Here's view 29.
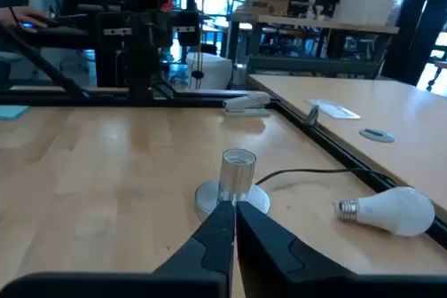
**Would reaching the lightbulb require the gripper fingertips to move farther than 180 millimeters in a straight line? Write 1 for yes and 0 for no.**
1

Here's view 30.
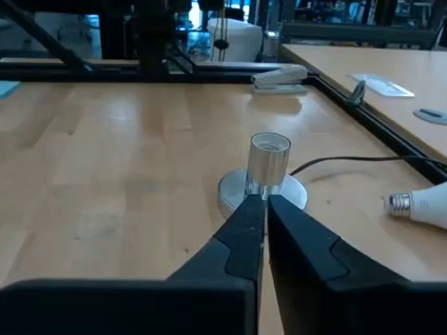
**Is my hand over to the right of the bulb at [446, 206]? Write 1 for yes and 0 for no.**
0

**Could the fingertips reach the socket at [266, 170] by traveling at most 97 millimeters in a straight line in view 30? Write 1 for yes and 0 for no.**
0

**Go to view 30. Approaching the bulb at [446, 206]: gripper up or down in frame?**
down

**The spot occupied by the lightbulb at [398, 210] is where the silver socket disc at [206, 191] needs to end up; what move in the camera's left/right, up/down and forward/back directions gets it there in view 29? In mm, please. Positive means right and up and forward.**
228, -17, -52

